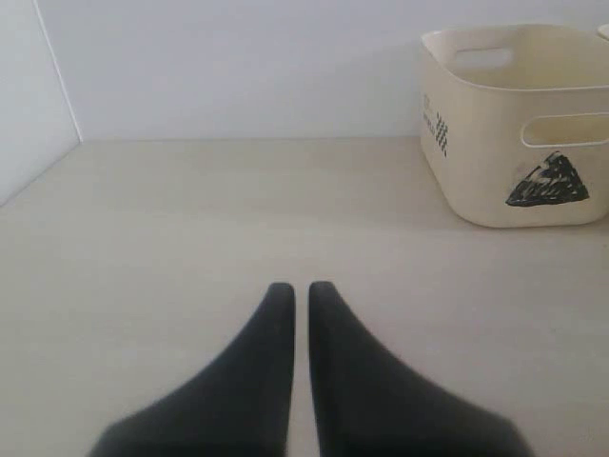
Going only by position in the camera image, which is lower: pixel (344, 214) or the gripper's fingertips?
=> the gripper's fingertips
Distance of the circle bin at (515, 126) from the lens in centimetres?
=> 38.2
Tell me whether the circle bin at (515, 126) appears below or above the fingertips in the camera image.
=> above
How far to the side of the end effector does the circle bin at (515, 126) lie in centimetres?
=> right 17.1
